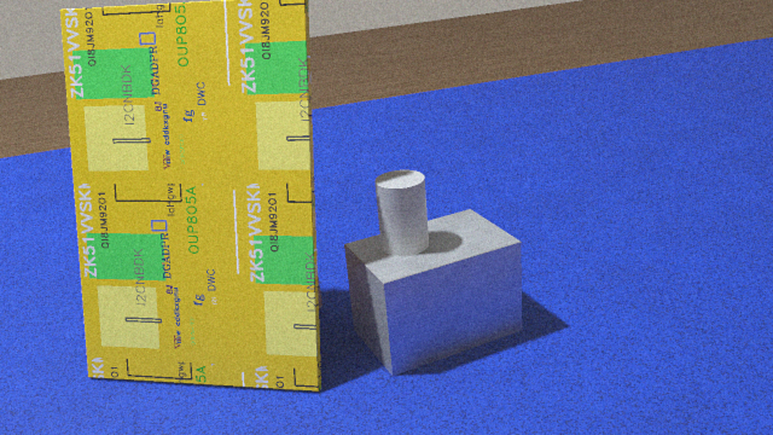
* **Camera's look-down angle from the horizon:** 24 degrees
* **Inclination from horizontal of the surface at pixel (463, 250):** 0 degrees
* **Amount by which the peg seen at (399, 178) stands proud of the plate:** 4.7 cm
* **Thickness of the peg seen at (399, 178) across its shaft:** 3.2 cm
